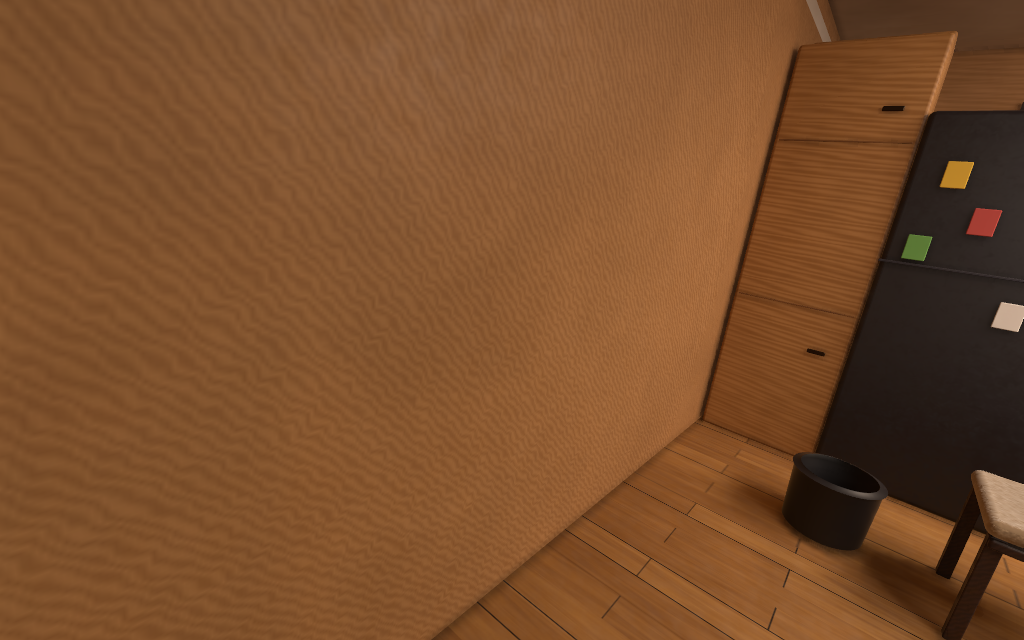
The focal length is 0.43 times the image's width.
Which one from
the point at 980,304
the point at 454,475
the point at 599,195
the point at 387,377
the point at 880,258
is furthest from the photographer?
the point at 880,258

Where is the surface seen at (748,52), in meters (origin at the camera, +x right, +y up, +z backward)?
(1.059, 1.198, -2.060)

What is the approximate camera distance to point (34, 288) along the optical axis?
54.1 centimetres

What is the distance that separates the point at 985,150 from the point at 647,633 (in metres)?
2.552

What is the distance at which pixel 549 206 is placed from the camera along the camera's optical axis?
125.2 cm

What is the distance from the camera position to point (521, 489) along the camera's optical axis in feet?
5.080

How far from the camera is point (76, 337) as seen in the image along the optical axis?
581 mm

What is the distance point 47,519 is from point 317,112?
0.678 meters

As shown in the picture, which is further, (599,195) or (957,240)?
(957,240)

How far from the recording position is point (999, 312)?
83.36 inches

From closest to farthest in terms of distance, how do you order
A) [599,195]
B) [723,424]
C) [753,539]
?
[599,195] < [753,539] < [723,424]

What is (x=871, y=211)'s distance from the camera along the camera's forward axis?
241.3 cm

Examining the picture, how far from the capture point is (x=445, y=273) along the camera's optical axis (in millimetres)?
1028

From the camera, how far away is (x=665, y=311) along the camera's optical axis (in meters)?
2.131

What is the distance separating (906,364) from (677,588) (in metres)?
1.745

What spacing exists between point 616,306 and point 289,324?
3.999ft

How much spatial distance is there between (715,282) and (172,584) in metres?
2.604

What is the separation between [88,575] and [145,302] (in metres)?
0.407

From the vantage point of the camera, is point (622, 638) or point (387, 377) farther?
point (622, 638)

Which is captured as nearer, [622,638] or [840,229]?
[622,638]

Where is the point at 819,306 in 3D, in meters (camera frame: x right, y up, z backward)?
(1.745, 0.077, -2.610)

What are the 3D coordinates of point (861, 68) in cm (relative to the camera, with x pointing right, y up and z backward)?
(180.1, 129.6, -237.1)

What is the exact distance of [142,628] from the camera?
0.736 meters
